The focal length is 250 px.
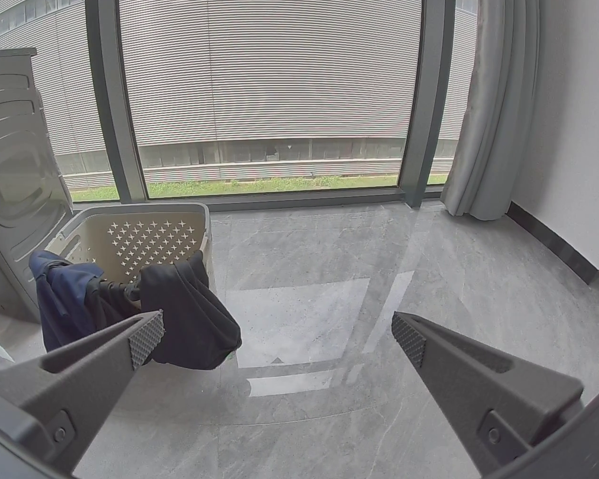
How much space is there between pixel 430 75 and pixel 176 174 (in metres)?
1.340

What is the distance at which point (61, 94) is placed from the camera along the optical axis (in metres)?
0.705

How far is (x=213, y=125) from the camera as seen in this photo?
3.299 feet

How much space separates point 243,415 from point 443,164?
148.4 centimetres

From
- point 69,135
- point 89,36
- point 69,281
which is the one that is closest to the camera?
point 69,281

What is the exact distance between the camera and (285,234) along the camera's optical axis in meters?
1.085

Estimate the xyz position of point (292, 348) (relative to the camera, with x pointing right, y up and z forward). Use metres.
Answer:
(-0.014, -0.302, 0.674)

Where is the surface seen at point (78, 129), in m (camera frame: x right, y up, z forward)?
(-1.073, 0.490, 0.834)

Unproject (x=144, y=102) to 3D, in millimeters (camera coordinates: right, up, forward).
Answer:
(-695, 597, 861)

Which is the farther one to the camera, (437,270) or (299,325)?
(437,270)

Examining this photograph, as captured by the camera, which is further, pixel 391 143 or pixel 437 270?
pixel 391 143

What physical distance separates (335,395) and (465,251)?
852 mm

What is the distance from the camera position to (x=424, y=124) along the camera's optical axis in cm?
107.5

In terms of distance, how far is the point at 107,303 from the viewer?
0.380m

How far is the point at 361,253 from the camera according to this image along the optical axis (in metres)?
1.005

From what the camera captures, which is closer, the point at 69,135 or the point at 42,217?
the point at 42,217

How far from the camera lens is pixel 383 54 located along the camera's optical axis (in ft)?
3.070

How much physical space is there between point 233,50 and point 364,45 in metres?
0.599

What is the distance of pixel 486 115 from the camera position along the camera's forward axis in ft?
2.939

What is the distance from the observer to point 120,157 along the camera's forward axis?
33.47 inches

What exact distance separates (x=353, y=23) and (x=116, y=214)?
119.1 cm

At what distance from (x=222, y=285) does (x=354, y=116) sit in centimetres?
96.8

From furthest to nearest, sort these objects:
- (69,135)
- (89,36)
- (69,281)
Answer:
1. (69,135)
2. (89,36)
3. (69,281)
